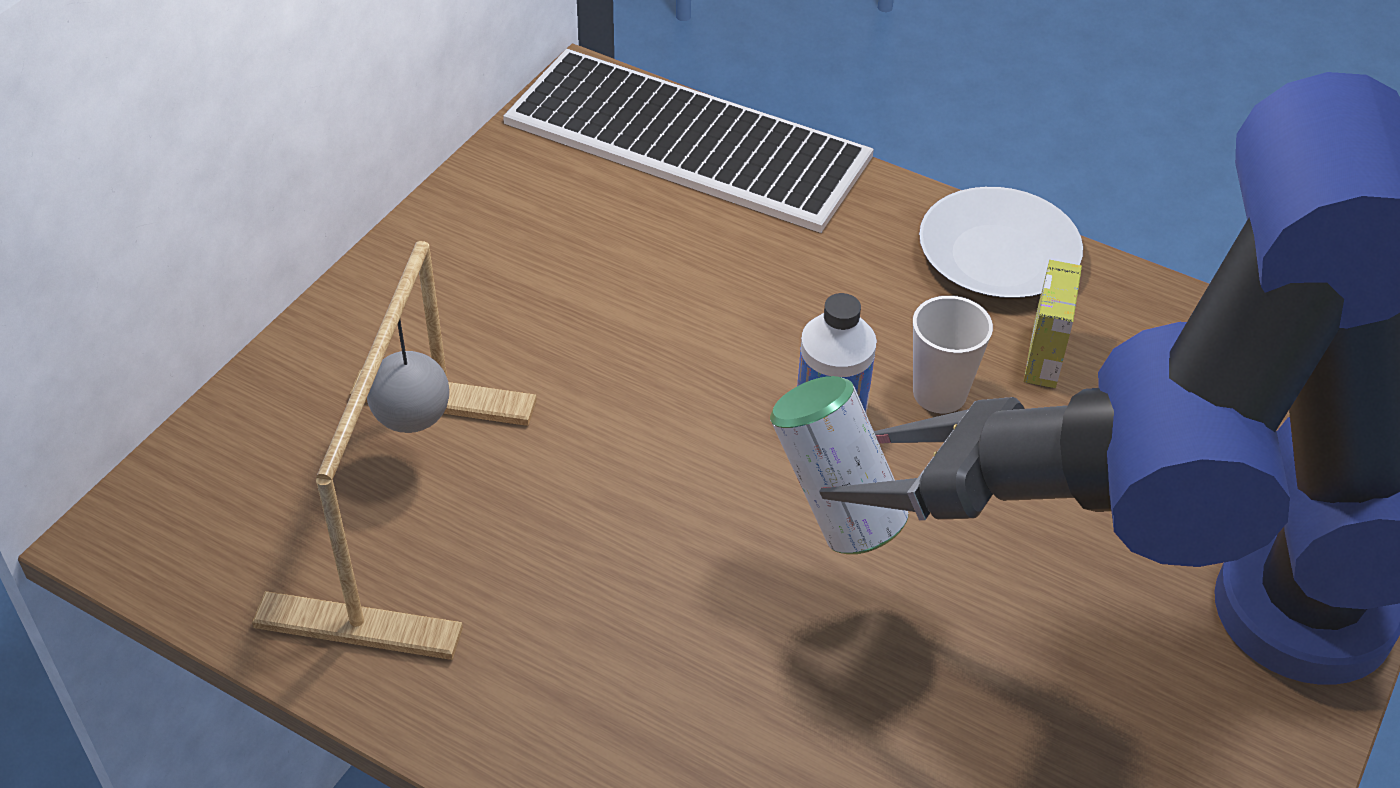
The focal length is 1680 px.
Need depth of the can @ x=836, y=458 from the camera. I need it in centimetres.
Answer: In camera coordinates, the can @ x=836, y=458 has a depth of 122 cm.
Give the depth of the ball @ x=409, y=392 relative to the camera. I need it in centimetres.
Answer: The ball @ x=409, y=392 appears at a camera distance of 133 cm.
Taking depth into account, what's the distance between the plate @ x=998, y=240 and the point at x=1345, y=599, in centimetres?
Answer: The actual distance between the plate @ x=998, y=240 and the point at x=1345, y=599 is close to 53 cm.
